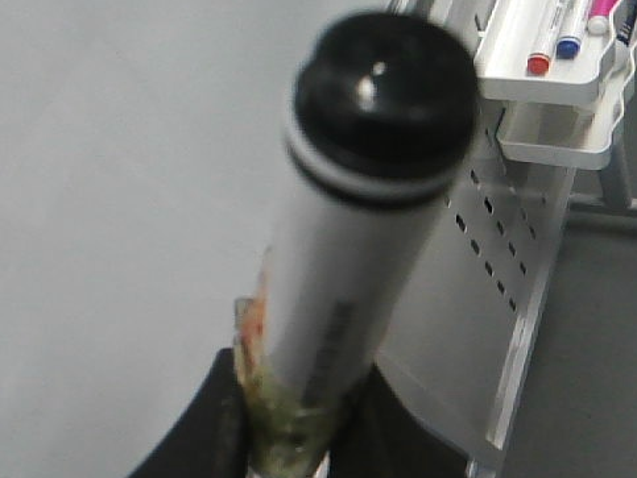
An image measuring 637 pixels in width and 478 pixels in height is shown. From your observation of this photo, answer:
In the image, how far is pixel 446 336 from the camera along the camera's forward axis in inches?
20.01

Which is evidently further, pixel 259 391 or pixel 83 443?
pixel 83 443

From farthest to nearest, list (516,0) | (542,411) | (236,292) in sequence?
(542,411) > (516,0) > (236,292)

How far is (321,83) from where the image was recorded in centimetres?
5.1

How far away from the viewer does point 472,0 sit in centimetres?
46.1

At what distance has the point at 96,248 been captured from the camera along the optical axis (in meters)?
0.219

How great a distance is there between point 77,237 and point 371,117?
7.23 inches

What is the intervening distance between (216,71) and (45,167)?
83 millimetres

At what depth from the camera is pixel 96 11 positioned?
20.5 centimetres

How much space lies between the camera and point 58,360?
0.701 feet

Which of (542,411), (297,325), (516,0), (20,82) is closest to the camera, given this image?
(297,325)

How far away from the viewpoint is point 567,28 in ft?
1.532

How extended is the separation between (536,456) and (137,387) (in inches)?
33.98

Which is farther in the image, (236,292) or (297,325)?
(236,292)

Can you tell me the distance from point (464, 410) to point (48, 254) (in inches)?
17.27

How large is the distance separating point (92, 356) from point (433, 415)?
31.8 centimetres

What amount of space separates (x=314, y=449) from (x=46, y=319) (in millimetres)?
135

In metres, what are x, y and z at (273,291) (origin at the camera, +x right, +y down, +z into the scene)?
(-0.005, 0.006, 0.073)

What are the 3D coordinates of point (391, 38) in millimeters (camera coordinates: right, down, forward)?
(6, -16, 52)

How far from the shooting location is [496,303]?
59.7cm

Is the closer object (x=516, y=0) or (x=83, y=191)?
(x=83, y=191)

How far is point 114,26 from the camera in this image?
8.32 inches

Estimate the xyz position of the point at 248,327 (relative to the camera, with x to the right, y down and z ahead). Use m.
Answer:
(-0.009, 0.012, 0.086)
